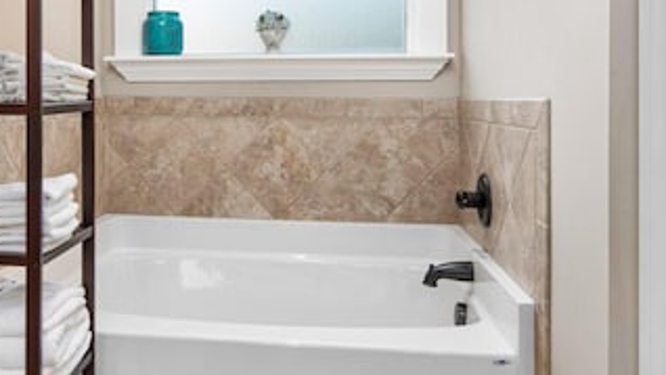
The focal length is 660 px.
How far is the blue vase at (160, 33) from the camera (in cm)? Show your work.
Endpoints: (162, 10), (162, 55)
Actual span: about 19.5 cm
Apparent span = 55 - 10 = 45 px
Distance from the camera = focal length * actual span / apparent span = 660 * 19.5 / 45 = 286.0 cm
